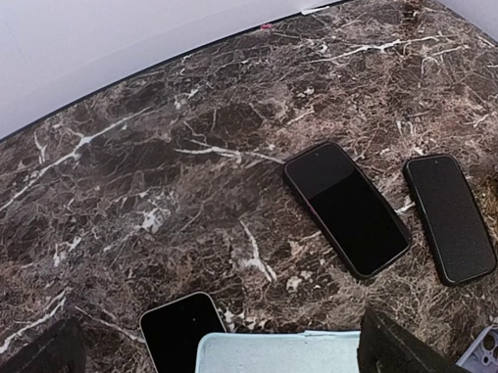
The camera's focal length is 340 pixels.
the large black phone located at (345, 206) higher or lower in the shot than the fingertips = higher
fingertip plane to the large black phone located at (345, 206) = 212 mm
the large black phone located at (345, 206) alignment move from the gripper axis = right: 127 mm, then down: 84 mm
